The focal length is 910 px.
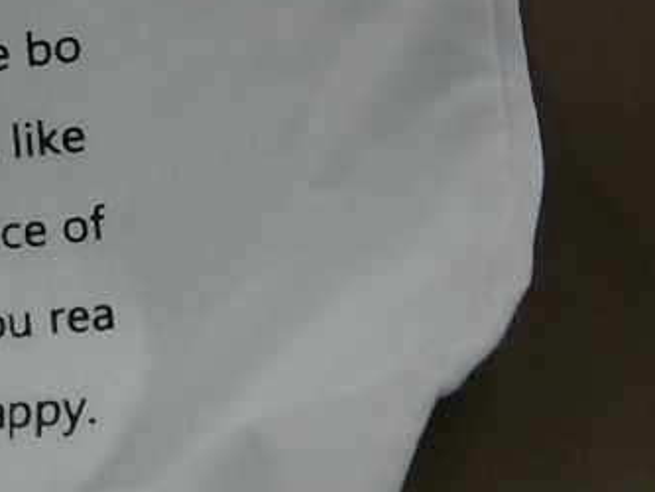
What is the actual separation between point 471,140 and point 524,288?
3.6 cm

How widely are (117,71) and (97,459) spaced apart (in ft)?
0.315

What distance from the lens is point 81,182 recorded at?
8.66 inches

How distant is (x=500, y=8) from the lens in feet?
0.701

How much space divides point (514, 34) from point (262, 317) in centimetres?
8.9

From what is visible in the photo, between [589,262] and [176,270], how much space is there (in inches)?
3.82

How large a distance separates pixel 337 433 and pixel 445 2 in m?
0.102

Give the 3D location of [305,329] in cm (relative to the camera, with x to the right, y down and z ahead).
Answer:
(-0.5, 2.0, 22.0)

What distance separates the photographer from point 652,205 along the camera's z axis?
0.220 meters

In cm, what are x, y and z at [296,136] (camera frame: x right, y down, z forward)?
(-0.7, -2.6, 21.8)

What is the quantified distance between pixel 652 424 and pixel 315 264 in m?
0.085

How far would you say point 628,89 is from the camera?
0.217 m

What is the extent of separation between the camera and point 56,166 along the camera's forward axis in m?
0.220

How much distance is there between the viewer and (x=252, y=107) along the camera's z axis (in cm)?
21.8

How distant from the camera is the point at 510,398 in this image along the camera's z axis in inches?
8.83

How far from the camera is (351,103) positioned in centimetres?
21.7

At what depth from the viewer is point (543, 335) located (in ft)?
0.731

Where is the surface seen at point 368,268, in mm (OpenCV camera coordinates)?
(10, 5, 219)
